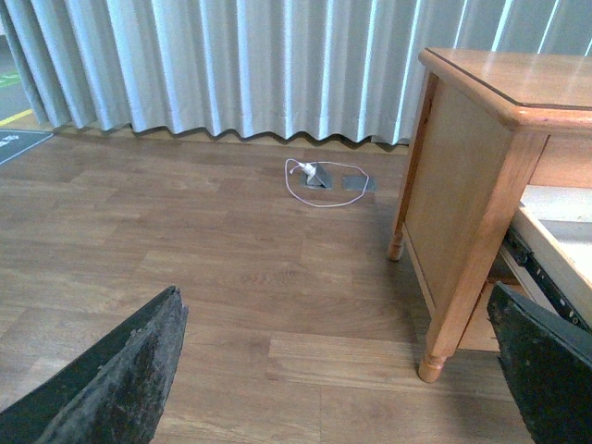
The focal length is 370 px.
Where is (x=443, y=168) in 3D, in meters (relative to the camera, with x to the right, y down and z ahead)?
(0.250, -0.099, 0.622)

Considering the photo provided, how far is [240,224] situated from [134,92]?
86.6 centimetres

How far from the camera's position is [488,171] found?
0.448m

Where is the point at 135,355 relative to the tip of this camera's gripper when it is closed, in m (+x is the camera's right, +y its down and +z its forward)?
(-0.042, 0.007, -0.028)

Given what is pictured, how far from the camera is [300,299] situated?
2.826 ft

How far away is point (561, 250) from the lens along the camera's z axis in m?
0.388

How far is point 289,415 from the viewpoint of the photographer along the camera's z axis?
0.624 m

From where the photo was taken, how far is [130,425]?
74mm

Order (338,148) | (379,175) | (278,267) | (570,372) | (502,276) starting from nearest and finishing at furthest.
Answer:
(570,372) → (502,276) → (278,267) → (379,175) → (338,148)

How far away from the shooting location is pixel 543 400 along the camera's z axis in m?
0.079

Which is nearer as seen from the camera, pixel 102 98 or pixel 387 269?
pixel 387 269

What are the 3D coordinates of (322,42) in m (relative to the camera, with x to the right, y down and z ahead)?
(0.101, -0.693, 1.375)

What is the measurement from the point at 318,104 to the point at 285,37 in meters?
0.282

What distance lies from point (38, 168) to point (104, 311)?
85.6 centimetres

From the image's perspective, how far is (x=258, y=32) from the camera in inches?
55.10

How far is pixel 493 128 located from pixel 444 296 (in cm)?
26.4

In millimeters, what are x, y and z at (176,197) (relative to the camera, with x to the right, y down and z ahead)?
(-393, -98, 1215)

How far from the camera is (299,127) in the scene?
5.302 ft

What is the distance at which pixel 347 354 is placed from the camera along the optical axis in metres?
0.732

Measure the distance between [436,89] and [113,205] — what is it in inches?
38.79

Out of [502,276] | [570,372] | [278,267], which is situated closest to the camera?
[570,372]

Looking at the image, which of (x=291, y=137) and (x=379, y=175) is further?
(x=291, y=137)

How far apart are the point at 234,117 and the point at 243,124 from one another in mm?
57

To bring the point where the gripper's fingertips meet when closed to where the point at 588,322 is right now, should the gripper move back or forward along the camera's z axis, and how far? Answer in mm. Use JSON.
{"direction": "forward", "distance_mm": 237}

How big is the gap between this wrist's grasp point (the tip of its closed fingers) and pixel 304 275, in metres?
0.837

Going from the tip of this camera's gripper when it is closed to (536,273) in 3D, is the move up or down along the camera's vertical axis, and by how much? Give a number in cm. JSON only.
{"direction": "down", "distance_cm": 3.4}

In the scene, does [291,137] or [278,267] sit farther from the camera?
[291,137]
